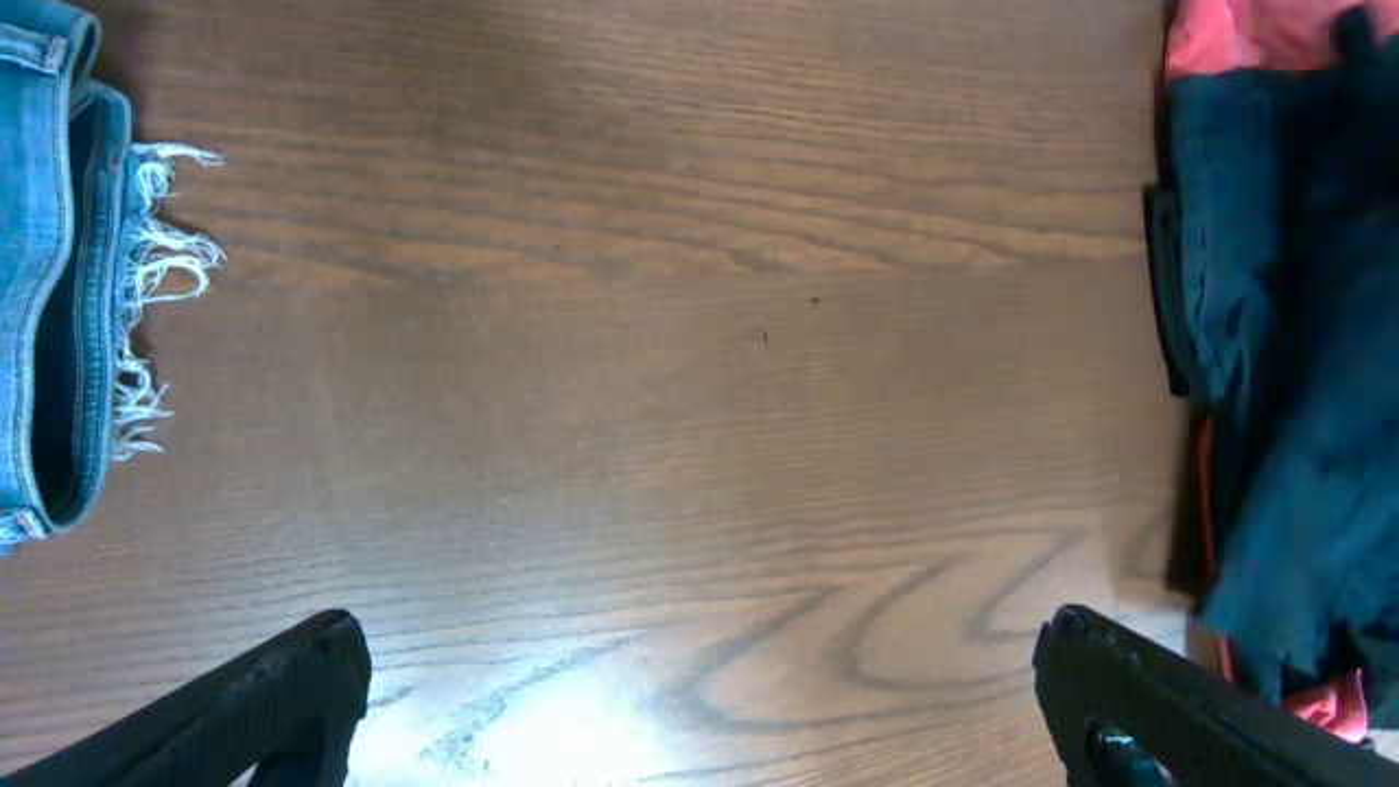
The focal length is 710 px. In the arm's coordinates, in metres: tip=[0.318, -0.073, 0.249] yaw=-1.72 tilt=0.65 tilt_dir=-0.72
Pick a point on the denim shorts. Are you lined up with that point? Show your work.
Denim shorts: at (90, 250)
Spot straight below the gripper: (489, 503)
Error right in the image: about -0.149 m
Error up in the image: about 0.096 m
Image right, in the arm's axes = (cos(yaw), sin(yaw)) = (cos(-1.72), sin(-1.72)) = (-0.149, -0.989)
Image up, in the arm's axes = (-sin(yaw), cos(yaw)) = (0.989, -0.149)
Move = error right * image right + error up * image up = -0.149 * (-0.149, -0.989) + 0.096 * (0.989, -0.149) = (0.117, 0.133) m
New position = tip + move = (0.318, -0.073) + (0.117, 0.133) = (0.435, 0.060) m
Length of the move = sqrt(0.117^2 + 0.133^2) = 0.177 m
Lined up (within 0.02 m)? 0.177 >= 0.02, so no
